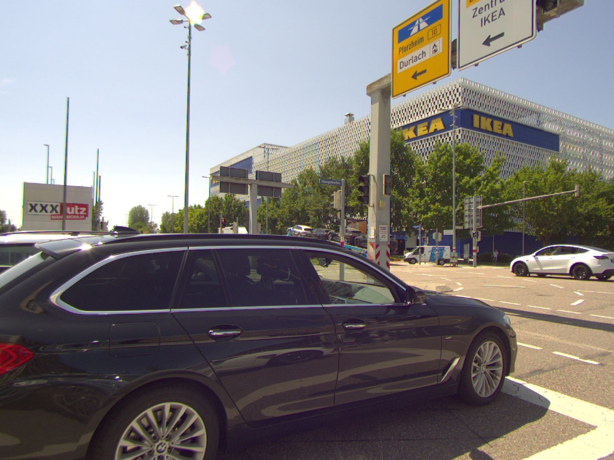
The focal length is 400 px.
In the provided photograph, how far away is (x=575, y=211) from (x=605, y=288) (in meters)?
43.6

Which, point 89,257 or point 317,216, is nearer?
point 89,257

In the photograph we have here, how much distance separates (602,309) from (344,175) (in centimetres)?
7085

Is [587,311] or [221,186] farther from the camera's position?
[221,186]

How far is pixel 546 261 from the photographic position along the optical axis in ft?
67.7

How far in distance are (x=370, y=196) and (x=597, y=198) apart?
188ft

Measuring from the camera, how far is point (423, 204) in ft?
176

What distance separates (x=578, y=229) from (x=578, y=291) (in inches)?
2308

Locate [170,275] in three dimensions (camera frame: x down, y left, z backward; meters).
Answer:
(0.26, 0.81, -2.35)

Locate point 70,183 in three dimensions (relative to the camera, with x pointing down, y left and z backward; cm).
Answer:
(-371, 1967, -3241)

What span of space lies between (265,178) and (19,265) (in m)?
26.8

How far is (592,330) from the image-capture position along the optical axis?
6.98m

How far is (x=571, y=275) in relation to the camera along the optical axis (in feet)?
65.1

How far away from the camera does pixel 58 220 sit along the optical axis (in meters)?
32.0

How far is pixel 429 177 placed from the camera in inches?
2122

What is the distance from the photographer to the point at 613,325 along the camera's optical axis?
7.46 m

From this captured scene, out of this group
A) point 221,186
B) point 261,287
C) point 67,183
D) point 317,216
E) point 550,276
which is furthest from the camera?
point 317,216

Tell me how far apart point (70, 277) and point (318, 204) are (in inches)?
2701

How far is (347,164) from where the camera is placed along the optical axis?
74979 millimetres

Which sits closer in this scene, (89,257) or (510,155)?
(89,257)

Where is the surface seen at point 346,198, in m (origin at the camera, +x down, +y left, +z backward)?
(-5.55, -6.98, -74.57)

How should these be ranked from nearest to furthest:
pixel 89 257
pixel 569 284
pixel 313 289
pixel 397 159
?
1. pixel 89 257
2. pixel 313 289
3. pixel 569 284
4. pixel 397 159

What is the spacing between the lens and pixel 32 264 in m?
2.06
